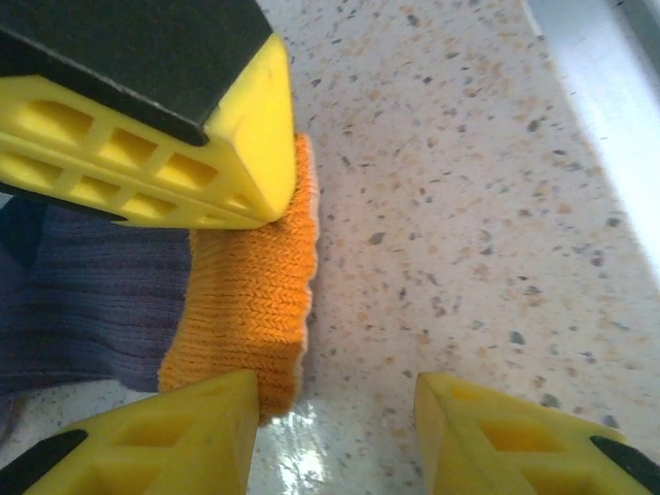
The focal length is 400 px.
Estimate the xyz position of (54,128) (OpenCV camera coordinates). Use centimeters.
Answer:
(-4.8, -2.0, 6.9)

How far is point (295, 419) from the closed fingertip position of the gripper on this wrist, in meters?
0.04

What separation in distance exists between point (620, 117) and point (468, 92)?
0.04m

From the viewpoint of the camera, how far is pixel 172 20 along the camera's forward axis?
0.223 ft

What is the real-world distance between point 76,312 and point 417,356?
0.429 ft

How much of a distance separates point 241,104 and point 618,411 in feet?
0.36

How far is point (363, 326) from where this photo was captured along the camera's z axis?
122 millimetres

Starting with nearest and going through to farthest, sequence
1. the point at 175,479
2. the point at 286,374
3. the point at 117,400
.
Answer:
the point at 175,479 < the point at 286,374 < the point at 117,400

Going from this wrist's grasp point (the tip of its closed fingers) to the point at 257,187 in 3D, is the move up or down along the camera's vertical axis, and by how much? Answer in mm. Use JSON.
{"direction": "up", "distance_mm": 47}

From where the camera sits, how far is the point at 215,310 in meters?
0.11

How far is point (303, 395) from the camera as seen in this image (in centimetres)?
12.6

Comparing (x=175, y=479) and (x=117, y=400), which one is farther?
(x=117, y=400)

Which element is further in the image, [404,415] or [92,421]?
[404,415]

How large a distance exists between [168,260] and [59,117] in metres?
0.08

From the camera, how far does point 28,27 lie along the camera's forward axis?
5.2cm

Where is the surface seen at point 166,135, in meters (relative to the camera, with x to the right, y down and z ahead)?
(-0.029, -0.019, 0.070)

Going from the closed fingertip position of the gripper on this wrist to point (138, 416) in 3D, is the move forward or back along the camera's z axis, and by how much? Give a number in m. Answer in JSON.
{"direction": "back", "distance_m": 0.024}

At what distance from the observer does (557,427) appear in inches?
2.53

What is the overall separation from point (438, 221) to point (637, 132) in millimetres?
56

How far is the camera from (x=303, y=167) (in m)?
0.11

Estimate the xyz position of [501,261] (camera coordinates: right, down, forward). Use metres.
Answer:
(0.047, 0.004, 0.109)

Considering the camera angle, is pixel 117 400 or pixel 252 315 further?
pixel 117 400

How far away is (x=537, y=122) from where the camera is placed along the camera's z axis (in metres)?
0.11

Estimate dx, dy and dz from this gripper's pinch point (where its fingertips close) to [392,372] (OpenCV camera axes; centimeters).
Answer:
(1.7, 0.2, 2.3)

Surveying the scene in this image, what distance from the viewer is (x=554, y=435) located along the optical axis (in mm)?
62

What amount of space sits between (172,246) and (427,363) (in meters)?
0.10

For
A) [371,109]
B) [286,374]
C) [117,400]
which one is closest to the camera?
[286,374]
